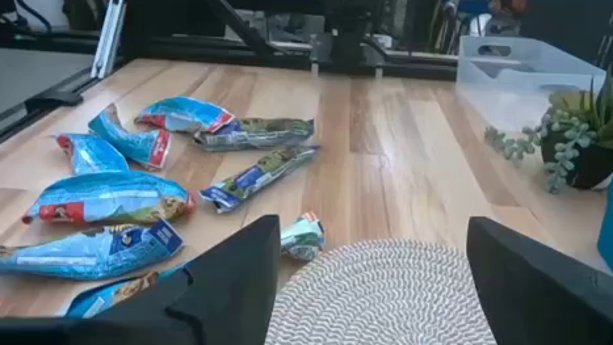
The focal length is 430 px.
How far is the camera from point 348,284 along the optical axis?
286 millimetres

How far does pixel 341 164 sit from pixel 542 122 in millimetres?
215

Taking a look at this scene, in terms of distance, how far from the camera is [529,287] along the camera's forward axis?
7.6cm

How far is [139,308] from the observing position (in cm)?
6.3

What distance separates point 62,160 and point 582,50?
3167mm

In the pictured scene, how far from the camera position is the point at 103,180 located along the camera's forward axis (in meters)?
0.35

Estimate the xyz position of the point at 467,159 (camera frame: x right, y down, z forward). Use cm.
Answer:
(18.2, -1.5, 46.8)

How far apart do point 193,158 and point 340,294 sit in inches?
9.33

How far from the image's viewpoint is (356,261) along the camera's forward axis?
304 millimetres

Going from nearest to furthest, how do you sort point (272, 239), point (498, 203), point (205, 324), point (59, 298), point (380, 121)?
point (205, 324) < point (272, 239) < point (59, 298) < point (498, 203) < point (380, 121)

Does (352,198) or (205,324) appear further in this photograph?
(352,198)

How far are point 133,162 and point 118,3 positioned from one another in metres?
0.38

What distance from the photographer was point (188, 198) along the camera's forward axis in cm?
35.2

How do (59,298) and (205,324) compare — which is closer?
(205,324)

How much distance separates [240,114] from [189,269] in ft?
1.59

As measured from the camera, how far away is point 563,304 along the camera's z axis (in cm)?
6.7

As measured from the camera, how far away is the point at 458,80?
2.153 feet

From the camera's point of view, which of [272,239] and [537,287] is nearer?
[537,287]

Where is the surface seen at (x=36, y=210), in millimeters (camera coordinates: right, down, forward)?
(-200, 28, 330)

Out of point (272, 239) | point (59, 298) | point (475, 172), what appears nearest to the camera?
point (272, 239)

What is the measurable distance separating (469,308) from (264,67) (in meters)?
0.55

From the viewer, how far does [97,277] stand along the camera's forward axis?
29.7cm

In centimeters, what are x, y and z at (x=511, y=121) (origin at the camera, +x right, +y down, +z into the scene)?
(26.6, -6.6, 53.3)
